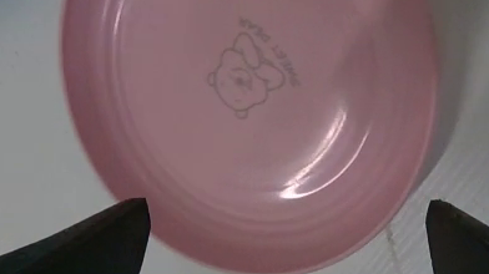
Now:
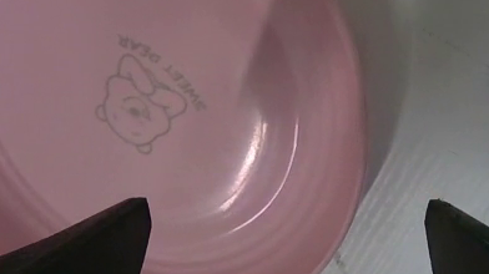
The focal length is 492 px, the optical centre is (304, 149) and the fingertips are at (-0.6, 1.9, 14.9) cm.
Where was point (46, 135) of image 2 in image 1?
[163, 92]
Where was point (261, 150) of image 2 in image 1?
[340, 128]
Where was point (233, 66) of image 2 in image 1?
[330, 54]
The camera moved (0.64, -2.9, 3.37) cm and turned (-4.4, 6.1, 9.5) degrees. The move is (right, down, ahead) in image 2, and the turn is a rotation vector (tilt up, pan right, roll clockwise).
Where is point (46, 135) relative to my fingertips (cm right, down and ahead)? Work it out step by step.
Match in image 1: (163, 92)
Lens distortion: small
Corrected for the turn = (163, 92) rotated by (4.4, -6.1, -9.5) degrees = (92, 80)
Disparity in y = 80 - 135 = -55 px
Pixels from centre = 80 - 149 = -69 px
Depth = (focal length * move down - pixels from centre * move ahead) / disparity = (492 * (-2.9) - (-69) * 3.37) / (-55) = (-1426.8 - (-232.53)) / (-55) = -1194.27 / (-55) = 21.7 cm
Right of the camera = (x - centre x) * depth / focal length = (46 - 304) * 21.7 / 492 = -11.4 cm
Down from the camera = (y - centre y) * depth / focal length = (135 - 149) * 21.7 / 492 = -0.6 cm
From the fingertips = (right, down, depth) - fingertips = (-11.4, -0.6, 21.7) - (-0.6, 1.9, 14.9) = (-10.8, -2.5, 6.8) cm
Is that point where the fingertips would close? no
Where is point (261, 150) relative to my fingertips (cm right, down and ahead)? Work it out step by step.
Match in image 1: (340, 128)
Lens distortion: small
Corrected for the turn = (340, 128) rotated by (4.4, -6.1, -9.5) degrees = (281, 89)
Disparity in y = 89 - 150 = -61 px
Pixels from centre = 89 - 149 = -60 px
Depth = (focal length * move down - pixels from centre * move ahead) / disparity = (492 * (-2.9) - (-60) * 3.37) / (-61) = (-1426.8 - (-202.2)) / (-61) = -1224.6 / (-61) = 20.1 cm
Right of the camera = (x - centre x) * depth / focal length = (261 - 304) * 20.1 / 492 = -1.8 cm
Down from the camera = (y - centre y) * depth / focal length = (150 - 149) * 20.1 / 492 = 0.0 cm
From the fingertips = (right, down, depth) - fingertips = (-1.8, 0.0, 20.1) - (-0.6, 1.9, 14.9) = (-1.2, -1.9, 5.2) cm
Is that point where the fingertips would close? no
